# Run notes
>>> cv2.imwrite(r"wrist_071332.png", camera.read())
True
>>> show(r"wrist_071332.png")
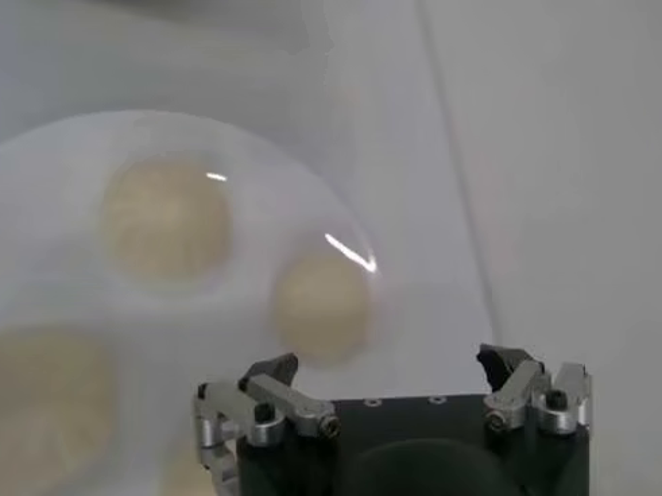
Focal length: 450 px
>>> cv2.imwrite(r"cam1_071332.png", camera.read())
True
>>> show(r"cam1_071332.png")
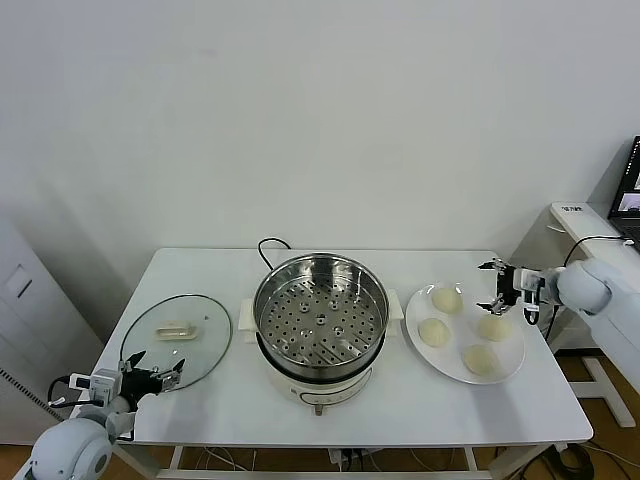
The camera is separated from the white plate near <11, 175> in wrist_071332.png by 26.1 cm.
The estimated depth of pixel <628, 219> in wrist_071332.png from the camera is 37.5 cm.
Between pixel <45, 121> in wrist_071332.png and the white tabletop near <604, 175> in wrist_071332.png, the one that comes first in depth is pixel <45, 121> in wrist_071332.png.
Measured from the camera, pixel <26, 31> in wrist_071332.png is 30.9 cm away.
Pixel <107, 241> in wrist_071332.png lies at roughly 29.3 cm from the camera.
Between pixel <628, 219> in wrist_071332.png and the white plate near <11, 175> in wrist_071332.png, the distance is 45.8 cm.
